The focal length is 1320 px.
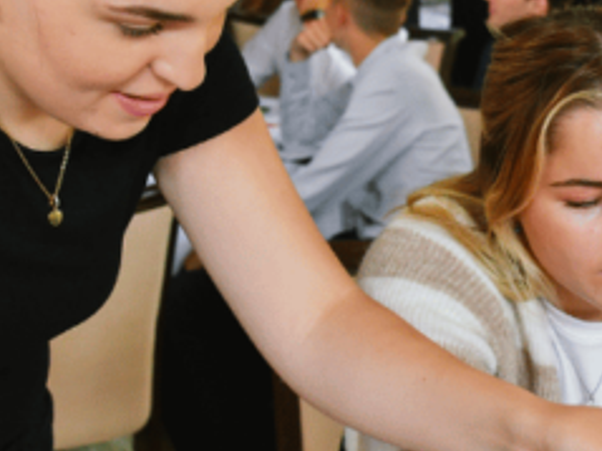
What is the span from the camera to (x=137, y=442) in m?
2.78

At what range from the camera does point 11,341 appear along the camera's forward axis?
1.19 metres

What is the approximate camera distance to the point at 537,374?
1.56m

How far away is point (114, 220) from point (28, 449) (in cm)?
25

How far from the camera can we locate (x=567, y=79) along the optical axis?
164cm

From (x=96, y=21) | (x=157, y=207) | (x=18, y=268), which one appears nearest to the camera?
(x=96, y=21)

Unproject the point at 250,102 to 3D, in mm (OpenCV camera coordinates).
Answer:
(-46, -118, 1282)

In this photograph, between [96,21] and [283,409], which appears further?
[283,409]

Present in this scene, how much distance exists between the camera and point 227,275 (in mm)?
1305

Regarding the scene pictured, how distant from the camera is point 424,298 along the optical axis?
4.97 feet

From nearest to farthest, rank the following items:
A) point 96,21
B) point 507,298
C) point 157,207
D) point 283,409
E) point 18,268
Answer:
point 96,21
point 18,268
point 507,298
point 283,409
point 157,207

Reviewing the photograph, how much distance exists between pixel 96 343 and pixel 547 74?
46.3 inches

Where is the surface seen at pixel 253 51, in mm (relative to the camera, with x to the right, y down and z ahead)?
(-161, -606, 4665)

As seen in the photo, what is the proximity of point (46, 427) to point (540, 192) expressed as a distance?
647 millimetres

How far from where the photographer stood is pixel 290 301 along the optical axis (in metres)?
1.29

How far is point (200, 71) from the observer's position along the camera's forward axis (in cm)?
103

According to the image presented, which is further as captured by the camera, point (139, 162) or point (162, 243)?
point (162, 243)

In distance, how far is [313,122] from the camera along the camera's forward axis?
154 inches

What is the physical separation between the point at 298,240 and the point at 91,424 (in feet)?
4.61

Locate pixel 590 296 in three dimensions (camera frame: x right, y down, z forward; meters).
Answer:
(0.35, 0.09, 1.60)

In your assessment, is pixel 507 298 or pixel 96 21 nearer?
pixel 96 21

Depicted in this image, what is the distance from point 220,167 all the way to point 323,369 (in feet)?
0.71

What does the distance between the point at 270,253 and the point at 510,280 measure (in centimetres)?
42
